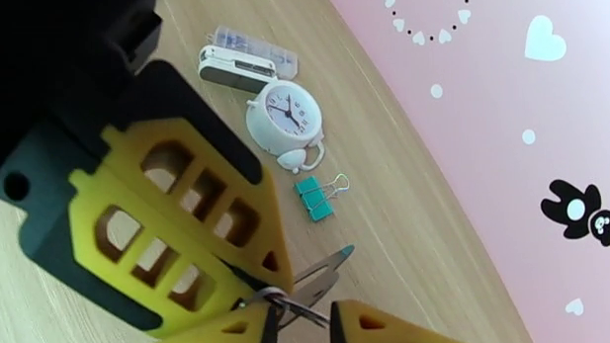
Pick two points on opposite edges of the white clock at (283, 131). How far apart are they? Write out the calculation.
Actual span ≈ 9.2 cm
Opposite edges: (265, 150), (315, 100)
Span in pixels = √((315 - 265)² + (150 - 100)²) = 71 px
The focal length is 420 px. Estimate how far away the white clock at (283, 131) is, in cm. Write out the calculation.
Distance = focal length · actual span / span in pixels = 420 · 9.2 / 71 = 54.4 cm
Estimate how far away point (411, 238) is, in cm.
55.2
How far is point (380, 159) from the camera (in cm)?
60.4
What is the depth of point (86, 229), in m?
0.072
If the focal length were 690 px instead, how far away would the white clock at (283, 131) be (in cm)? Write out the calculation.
Distance = focal length · actual span / span in pixels = 690 · 9.2 / 71 = 89.4 cm
